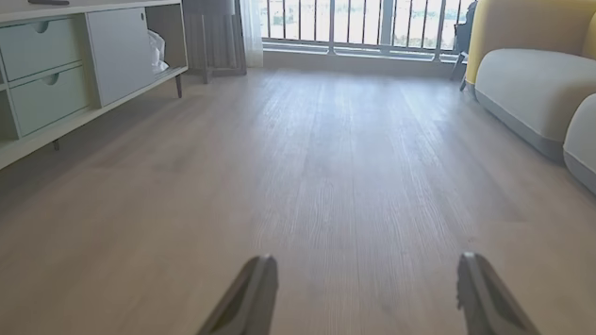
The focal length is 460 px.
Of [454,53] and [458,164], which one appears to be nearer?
[458,164]

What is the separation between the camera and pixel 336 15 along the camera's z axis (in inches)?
147.42

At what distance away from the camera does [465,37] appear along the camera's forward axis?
10.592 feet

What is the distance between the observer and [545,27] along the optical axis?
2540 mm

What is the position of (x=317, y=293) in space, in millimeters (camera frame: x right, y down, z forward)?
(41, 278, 1021)

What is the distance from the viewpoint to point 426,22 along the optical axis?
145.18 inches

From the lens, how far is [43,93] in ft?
4.980

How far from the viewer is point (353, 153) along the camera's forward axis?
188.5 cm

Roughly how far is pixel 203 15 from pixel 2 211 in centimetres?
211.1

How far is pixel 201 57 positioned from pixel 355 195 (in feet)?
7.042

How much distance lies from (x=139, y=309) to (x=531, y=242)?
0.989 metres

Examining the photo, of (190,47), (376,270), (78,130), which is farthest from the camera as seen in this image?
(190,47)

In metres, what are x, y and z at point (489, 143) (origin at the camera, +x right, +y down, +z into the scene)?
(0.861, -0.113, 2.009)

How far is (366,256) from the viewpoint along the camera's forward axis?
3.782 ft

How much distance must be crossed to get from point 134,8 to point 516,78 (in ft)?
5.496

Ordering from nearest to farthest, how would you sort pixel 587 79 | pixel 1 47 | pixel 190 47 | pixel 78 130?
1. pixel 1 47
2. pixel 587 79
3. pixel 78 130
4. pixel 190 47

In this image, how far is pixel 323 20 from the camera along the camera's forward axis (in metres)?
3.766

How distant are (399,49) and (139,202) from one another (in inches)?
110.24

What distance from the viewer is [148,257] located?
1.185 m

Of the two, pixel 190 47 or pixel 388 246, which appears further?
pixel 190 47

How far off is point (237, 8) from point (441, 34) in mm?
1572

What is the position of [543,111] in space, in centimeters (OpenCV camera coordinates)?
(98.3, -23.3, 176.1)

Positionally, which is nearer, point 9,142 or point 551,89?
point 9,142
